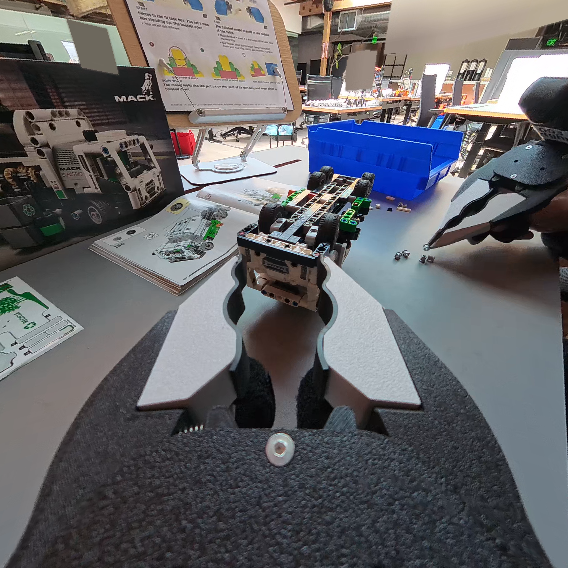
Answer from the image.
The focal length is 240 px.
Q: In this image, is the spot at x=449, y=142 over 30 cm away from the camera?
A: yes
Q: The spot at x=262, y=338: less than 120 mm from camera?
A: no
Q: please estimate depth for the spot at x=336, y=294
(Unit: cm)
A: 10.3 cm
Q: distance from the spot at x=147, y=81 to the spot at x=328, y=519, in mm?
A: 473 mm
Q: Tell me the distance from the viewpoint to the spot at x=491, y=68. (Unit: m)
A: 4.606 m
